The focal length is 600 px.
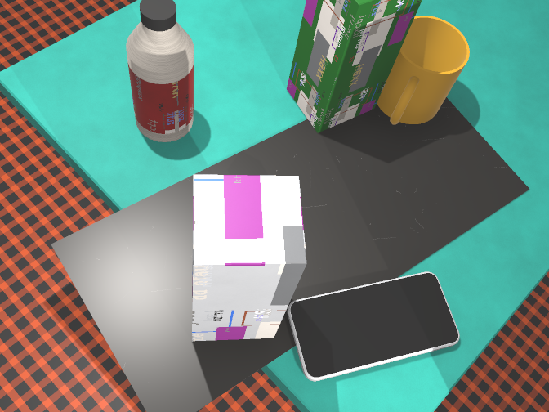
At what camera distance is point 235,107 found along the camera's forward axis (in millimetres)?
666

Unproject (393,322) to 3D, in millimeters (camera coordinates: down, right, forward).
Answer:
(109, 112, 560)

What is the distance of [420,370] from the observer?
552mm

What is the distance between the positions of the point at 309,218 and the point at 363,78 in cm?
15.3

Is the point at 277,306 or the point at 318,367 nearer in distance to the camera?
the point at 277,306

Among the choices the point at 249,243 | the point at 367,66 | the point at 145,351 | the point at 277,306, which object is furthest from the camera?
the point at 367,66

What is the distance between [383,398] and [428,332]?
0.076 m

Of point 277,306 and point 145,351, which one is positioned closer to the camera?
point 277,306

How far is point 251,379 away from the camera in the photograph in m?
1.123

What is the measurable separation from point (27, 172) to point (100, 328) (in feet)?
2.735

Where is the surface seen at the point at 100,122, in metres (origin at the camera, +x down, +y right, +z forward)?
(-0.087, -0.180, 0.635)

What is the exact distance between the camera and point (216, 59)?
694mm

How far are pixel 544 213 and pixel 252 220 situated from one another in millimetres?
401

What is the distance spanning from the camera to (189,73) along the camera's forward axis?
1.847 ft

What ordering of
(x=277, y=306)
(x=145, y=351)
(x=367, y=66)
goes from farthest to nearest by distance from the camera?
(x=367, y=66) → (x=145, y=351) → (x=277, y=306)

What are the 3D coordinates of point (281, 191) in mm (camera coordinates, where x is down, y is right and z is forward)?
(-10, 5, 415)

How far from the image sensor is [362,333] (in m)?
0.552

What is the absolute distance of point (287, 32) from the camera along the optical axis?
728 millimetres

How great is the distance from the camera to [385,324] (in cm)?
55.8

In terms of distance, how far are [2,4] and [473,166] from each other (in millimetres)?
1260

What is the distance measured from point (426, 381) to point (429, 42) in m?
0.371

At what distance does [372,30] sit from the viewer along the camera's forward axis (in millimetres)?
543
